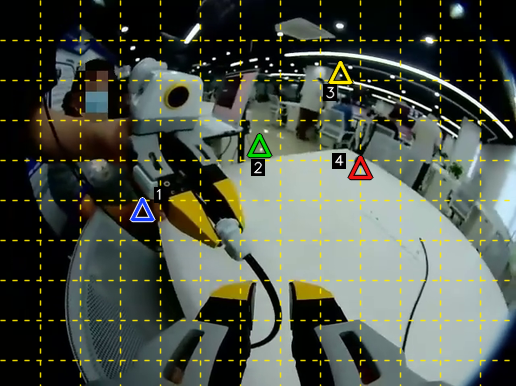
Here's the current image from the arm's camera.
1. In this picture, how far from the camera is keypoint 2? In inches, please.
116.8 in
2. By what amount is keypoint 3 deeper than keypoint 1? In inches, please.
144.5 in
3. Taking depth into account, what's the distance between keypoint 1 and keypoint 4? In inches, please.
40.6 in
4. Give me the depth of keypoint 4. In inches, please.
33.9 in
